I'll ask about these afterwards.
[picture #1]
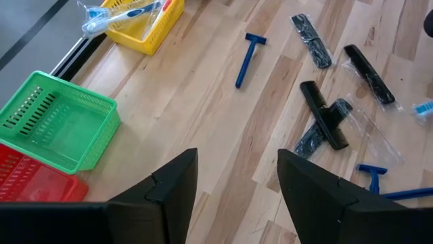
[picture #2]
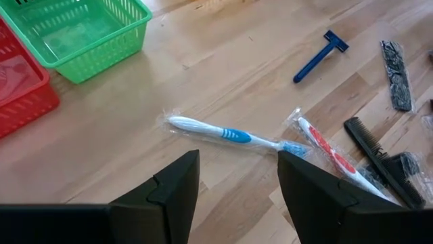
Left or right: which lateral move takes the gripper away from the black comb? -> left
